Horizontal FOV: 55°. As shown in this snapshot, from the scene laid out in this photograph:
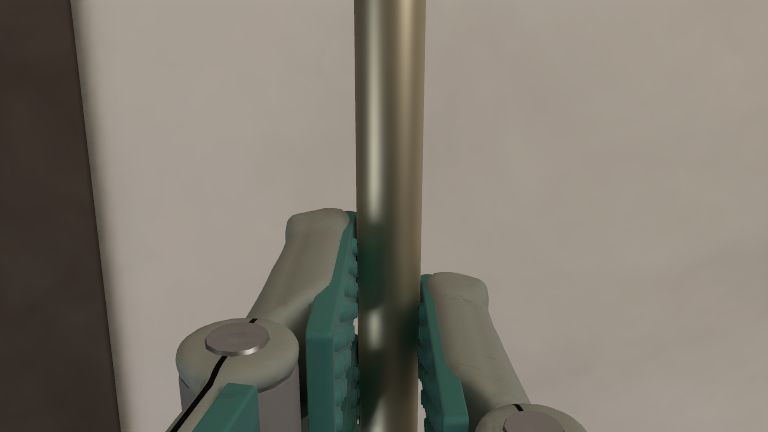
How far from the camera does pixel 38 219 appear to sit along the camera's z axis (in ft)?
1.014

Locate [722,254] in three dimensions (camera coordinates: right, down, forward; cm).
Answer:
(14.8, 1.7, 32.0)

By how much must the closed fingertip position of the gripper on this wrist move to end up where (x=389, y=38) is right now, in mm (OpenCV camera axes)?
(0, -54, -13)

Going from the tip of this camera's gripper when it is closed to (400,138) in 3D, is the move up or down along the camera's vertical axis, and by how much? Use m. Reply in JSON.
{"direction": "up", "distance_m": 0.038}

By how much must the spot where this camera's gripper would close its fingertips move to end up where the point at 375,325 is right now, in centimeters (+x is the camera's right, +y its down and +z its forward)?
(-0.2, -0.5, 0.5)

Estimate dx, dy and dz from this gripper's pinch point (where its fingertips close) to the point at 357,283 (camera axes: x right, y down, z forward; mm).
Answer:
(-6, -13, 3)

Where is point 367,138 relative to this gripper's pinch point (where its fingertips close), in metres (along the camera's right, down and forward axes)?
(-0.004, -0.038, -0.006)

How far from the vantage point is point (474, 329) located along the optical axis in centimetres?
12.1

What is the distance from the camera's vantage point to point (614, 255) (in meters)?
0.320

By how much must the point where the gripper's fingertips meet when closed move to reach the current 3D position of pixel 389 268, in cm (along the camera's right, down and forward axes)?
(0.0, -1.6, 0.0)

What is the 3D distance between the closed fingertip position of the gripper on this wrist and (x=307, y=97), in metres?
0.185

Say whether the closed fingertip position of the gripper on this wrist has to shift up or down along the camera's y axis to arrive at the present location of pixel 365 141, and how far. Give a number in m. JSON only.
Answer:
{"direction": "up", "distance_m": 0.038}

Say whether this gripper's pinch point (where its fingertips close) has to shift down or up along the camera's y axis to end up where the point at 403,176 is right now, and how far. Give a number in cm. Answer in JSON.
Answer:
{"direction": "up", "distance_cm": 3.2}

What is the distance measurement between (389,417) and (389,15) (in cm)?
7.5

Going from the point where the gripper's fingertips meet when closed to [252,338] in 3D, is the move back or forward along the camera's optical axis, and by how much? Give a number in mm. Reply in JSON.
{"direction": "back", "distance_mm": 41}

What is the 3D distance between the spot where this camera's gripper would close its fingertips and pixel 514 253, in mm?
198

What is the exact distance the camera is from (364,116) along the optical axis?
0.123 meters

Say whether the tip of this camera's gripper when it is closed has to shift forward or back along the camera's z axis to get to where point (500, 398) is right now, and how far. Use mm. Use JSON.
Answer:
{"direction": "back", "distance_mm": 27}
